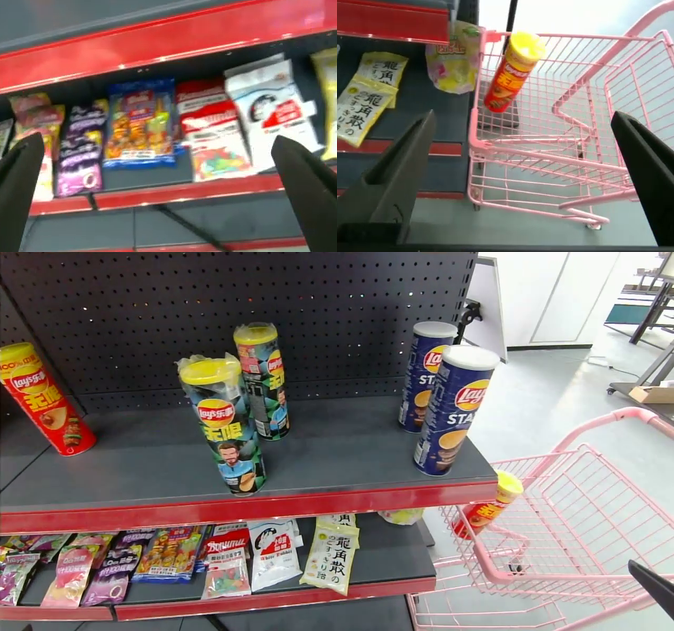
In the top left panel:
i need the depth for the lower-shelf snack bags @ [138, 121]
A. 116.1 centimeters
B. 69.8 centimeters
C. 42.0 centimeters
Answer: B
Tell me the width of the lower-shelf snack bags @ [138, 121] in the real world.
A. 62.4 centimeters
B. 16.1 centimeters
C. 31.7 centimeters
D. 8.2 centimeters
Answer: B
